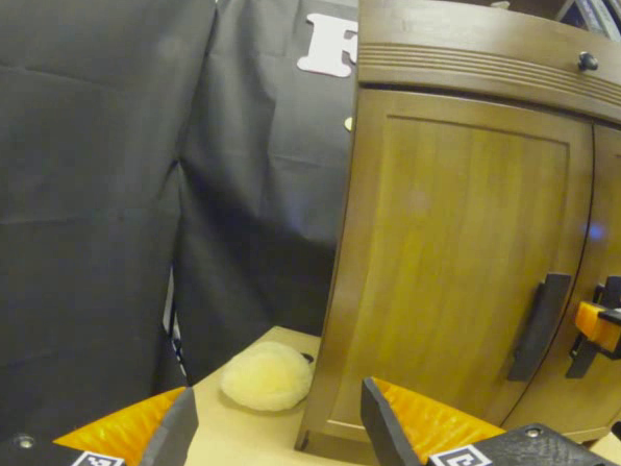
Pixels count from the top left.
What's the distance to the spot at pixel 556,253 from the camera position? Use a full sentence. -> Looking through the camera, the spot at pixel 556,253 is about 257 millimeters away.
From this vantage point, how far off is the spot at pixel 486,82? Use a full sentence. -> Along the camera's viewing axis, the spot at pixel 486,82 is 245 millimeters out.
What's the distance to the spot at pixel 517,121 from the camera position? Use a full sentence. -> The spot at pixel 517,121 sits 248 millimeters from the camera.
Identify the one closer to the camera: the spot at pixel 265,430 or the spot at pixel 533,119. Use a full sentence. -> Checking the spot at pixel 265,430 against the spot at pixel 533,119, the one with less depth is the spot at pixel 533,119.
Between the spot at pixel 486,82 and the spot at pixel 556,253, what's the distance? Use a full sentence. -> The distance from the spot at pixel 486,82 to the spot at pixel 556,253 is 192 millimeters.
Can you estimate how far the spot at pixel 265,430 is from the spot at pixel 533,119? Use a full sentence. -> The Euclidean distance from the spot at pixel 533,119 to the spot at pixel 265,430 measures 619 millimeters.
